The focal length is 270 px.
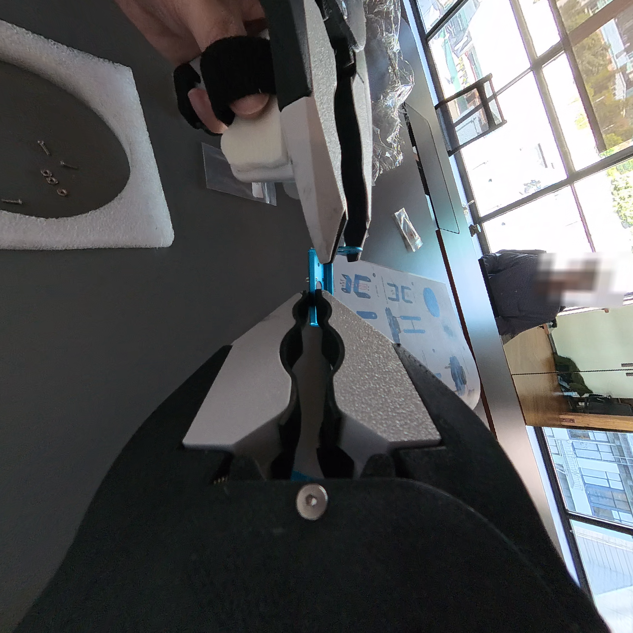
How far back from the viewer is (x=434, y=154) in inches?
21.66

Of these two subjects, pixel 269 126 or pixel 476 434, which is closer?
pixel 476 434

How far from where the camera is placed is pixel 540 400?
8.677 feet

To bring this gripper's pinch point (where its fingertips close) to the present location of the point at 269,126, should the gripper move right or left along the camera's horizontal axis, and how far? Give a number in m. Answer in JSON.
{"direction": "left", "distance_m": 0.020}

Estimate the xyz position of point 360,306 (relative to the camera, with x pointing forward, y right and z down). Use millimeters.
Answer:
(286, 47, -11)

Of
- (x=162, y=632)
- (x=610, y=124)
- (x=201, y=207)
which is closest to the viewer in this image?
(x=162, y=632)

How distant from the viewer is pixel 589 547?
8.982 ft

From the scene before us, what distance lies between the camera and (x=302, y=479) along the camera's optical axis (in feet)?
0.657

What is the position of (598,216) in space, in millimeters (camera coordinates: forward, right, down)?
(2467, 2620, -932)

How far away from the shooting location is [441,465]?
60 millimetres

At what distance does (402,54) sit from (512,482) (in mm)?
734

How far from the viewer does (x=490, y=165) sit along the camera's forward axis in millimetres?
3032

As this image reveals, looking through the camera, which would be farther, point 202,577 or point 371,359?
point 371,359

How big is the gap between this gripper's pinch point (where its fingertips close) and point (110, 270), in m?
0.118

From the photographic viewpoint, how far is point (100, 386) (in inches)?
5.49

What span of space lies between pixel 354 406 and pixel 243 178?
0.413ft

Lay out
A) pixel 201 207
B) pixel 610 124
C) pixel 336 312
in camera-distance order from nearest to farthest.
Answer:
pixel 336 312 < pixel 201 207 < pixel 610 124

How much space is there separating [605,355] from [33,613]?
3.909 meters

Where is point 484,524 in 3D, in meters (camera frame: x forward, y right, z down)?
(0.047, 0.030, 0.037)

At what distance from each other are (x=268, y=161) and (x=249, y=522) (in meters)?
0.133

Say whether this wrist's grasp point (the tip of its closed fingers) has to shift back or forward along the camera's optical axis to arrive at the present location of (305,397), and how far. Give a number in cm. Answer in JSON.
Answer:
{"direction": "forward", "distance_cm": 6.6}

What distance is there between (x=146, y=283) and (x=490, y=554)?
18.9cm

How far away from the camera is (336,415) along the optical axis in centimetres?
7.1

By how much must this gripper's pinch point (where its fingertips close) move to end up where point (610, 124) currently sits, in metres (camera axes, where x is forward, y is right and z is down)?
(2.178, 2.585, -1.676)

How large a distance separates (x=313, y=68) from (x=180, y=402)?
0.127m

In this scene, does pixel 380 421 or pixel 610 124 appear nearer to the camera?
pixel 380 421

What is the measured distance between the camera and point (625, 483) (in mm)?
2525
